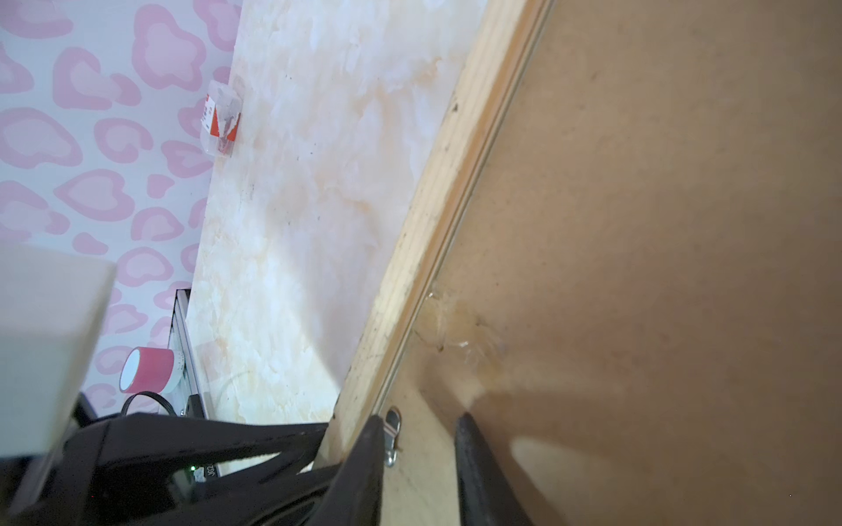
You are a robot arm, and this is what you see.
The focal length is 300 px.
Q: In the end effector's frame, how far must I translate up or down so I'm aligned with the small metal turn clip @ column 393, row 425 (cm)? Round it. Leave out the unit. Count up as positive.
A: -2
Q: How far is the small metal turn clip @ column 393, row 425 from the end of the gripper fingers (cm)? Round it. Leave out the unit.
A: 3
